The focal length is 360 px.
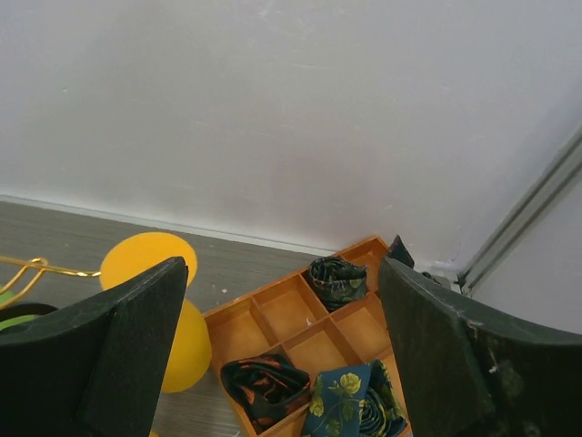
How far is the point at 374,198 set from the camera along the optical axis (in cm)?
57.9

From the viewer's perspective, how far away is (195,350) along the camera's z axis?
359mm

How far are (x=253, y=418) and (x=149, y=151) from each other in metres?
0.415

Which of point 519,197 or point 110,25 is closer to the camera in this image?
point 110,25

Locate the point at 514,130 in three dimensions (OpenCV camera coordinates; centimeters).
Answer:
(30.1, -12.1, 46.7)

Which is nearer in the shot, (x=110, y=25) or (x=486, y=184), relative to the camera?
(x=110, y=25)

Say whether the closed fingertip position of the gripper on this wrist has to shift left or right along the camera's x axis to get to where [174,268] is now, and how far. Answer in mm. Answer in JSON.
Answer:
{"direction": "left", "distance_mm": 40}

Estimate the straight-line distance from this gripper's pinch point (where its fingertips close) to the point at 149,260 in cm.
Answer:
18.5

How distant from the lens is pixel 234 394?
0.421m

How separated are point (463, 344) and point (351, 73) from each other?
0.421m

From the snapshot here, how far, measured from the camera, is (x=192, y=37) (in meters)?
0.435

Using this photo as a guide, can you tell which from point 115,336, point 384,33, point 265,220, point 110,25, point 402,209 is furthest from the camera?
point 265,220

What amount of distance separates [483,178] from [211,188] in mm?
427

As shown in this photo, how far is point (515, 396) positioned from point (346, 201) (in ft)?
1.759

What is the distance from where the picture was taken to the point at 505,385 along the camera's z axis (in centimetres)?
6.5

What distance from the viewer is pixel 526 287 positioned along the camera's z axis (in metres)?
0.534

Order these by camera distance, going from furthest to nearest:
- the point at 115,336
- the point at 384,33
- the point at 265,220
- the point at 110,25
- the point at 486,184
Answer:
the point at 265,220
the point at 486,184
the point at 110,25
the point at 384,33
the point at 115,336

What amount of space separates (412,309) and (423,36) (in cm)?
39.2

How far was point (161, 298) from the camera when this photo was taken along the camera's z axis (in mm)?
122

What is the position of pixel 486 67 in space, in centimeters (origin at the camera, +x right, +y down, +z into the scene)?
(23.6, -18.2, 41.6)

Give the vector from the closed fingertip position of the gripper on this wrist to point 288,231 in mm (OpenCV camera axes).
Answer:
(7, -1, 510)

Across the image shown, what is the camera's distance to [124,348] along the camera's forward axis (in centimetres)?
9.5

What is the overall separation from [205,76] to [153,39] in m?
0.075

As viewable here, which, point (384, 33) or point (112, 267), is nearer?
point (112, 267)

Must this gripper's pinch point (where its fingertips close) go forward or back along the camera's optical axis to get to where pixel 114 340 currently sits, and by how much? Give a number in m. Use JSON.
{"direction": "back", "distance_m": 0.060}

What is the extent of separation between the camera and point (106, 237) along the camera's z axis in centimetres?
62.6

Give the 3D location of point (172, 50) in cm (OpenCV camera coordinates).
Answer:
(-14.4, -21.8, 44.9)
